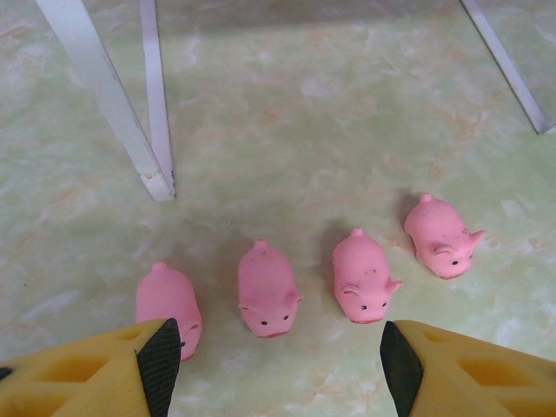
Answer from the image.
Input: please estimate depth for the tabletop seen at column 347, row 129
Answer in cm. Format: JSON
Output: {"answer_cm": 24.5}
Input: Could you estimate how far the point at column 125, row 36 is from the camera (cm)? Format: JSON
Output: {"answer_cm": 26.2}
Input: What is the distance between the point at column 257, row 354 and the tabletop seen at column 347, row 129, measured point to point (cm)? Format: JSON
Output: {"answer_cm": 16.1}
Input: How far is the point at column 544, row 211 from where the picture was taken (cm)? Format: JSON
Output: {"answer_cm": 23.2}
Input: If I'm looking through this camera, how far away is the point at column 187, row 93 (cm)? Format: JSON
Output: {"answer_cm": 24.6}
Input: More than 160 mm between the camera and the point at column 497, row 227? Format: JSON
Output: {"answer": true}
